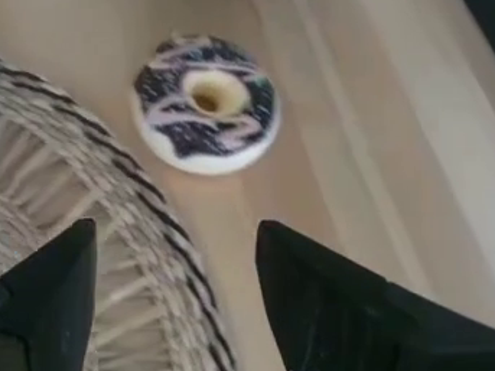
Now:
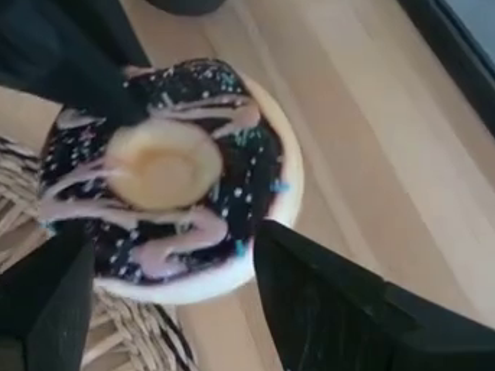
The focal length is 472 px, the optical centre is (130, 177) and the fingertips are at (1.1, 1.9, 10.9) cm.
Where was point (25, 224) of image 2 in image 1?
[56, 164]
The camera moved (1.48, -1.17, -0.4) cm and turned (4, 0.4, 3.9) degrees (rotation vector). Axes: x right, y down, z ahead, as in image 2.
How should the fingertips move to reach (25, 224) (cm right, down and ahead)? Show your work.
Match in image 1: (56, 164)
Lens distortion: small
With the camera's turn undone = (56, 164) rotated by (-4, -0.4, -3.9) degrees = (53, 202)
Shift in x = 53 − 25 = 28 px
Pixels from centre = 53 − 130 = -77 px
Depth = (focal length × move right − pixels from centre × move ahead) / shift = (472 × 1.48 − (-77) × (-0.4)) / 28 = (698.56 − 30.8) / 28 = 667.76 / 28 = 23.8 cm
Right of the camera = (x − centre x) × depth / focal length = (25 − 130) × 23.8 / 472 = -5.3 cm
Down from the camera = (y − centre y) × depth / focal length = (224 − 177) × 23.8 / 472 = 2.4 cm
From the fingertips = (right, down, depth) − fingertips = (-5.3, 2.4, 23.8) − (1.1, 1.9, 10.9) = (-6.4, 0.5, 12.9) cm
Would the fingertips close on that exact spot? no
